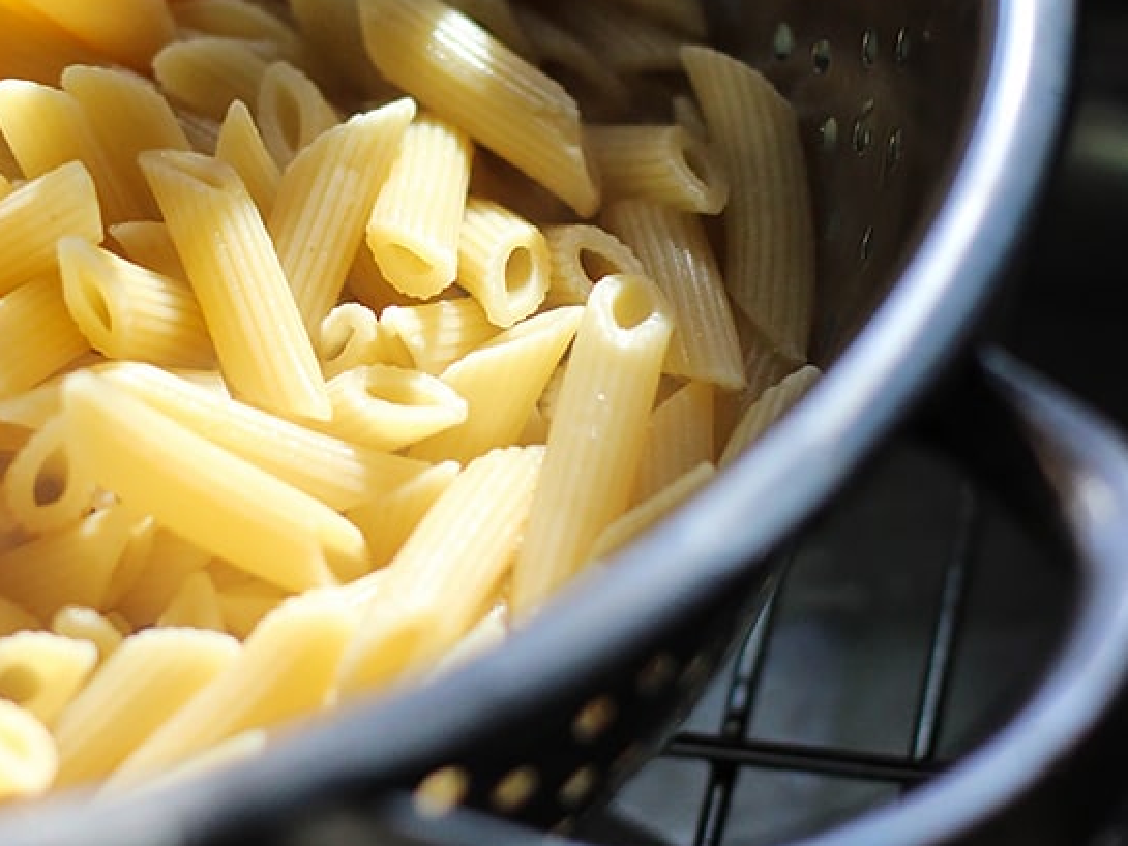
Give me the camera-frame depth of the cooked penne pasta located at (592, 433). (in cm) 37.8
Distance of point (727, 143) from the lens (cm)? 41.5
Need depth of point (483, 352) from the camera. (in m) 0.391
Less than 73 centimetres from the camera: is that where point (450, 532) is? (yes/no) yes
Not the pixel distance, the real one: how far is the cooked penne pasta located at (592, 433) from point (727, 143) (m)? 0.052
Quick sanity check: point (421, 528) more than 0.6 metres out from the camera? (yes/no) no
